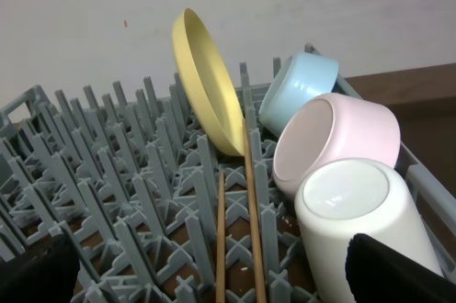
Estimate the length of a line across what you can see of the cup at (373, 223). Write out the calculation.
Actual span: about 5.6 cm
Endpoints: (305, 250), (415, 207)
Apparent span = sqrt((415 - 305)^2 + (250 - 207)^2) = 118 px
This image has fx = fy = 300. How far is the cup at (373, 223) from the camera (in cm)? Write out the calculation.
Depth = focal length * actual span / apparent span = 300 * 5.6 / 118 = 14.2 cm
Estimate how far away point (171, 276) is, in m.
0.27
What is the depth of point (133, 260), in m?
0.24
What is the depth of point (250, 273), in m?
0.26
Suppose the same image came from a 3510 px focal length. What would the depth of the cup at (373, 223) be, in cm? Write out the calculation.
Depth = focal length * actual span / apparent span = 3510 * 5.6 / 118 = 166.6 cm
